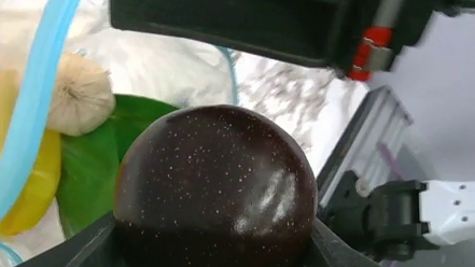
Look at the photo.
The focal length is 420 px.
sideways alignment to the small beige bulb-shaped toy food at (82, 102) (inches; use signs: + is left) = +3
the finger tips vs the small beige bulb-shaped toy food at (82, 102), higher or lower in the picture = lower
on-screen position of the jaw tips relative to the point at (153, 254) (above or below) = above
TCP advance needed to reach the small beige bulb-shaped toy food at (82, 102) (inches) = 4
